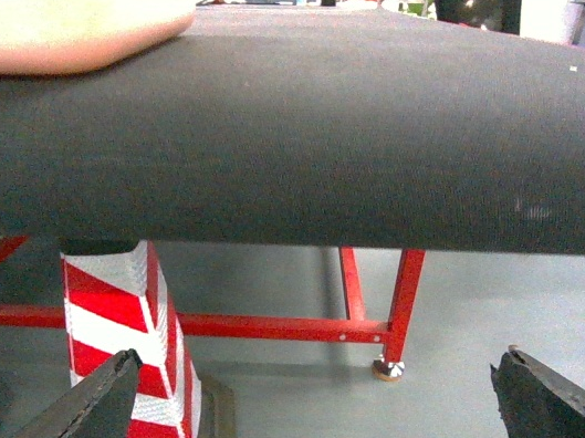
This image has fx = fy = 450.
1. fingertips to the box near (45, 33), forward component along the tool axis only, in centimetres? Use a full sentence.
Depth-wise, along the approach, the box near (45, 33) lies in front of the fingers by 16.6 centimeters.
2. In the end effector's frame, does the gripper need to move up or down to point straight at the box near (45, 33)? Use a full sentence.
In the gripper's frame, the vertical direction toward the box near (45, 33) is up.
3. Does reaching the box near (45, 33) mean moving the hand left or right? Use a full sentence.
To reach the box near (45, 33), the hand has to go left.
